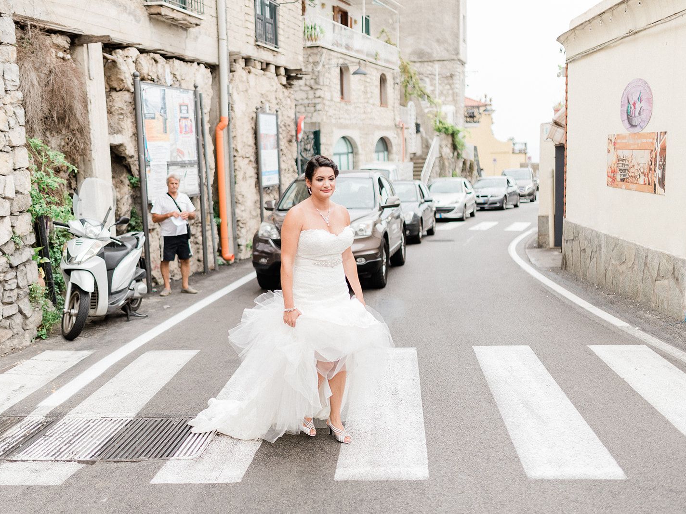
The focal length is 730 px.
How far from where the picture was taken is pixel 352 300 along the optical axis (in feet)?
16.3

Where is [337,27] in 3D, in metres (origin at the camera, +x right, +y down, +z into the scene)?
(-0.22, -9.12, 29.11)

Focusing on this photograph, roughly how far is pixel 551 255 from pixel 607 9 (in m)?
6.01

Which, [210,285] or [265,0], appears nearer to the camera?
[210,285]

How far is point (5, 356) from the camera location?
7287 millimetres

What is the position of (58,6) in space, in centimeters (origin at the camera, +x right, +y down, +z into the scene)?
(-375, -330, 965)

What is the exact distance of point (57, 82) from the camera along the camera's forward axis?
945 cm

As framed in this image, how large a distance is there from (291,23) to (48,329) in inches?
486

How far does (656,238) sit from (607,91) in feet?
8.85

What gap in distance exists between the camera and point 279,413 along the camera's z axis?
4.74 metres

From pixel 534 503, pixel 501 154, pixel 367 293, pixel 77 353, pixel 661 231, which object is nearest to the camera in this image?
pixel 534 503

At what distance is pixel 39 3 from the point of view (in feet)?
30.5

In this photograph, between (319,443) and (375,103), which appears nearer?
(319,443)

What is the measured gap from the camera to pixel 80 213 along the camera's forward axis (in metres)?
8.88

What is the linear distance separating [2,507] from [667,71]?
26.4 ft

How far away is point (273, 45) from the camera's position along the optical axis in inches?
662

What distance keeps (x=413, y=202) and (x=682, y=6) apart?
11.1 metres

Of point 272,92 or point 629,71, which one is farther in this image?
point 272,92

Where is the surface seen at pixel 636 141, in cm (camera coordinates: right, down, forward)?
(381, -150, 952)

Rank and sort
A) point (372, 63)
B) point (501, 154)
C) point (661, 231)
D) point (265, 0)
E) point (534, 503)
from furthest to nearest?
1. point (501, 154)
2. point (372, 63)
3. point (265, 0)
4. point (661, 231)
5. point (534, 503)

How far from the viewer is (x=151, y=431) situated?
5062 mm

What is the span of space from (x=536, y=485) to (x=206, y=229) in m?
10.5

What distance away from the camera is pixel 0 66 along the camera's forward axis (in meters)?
7.30
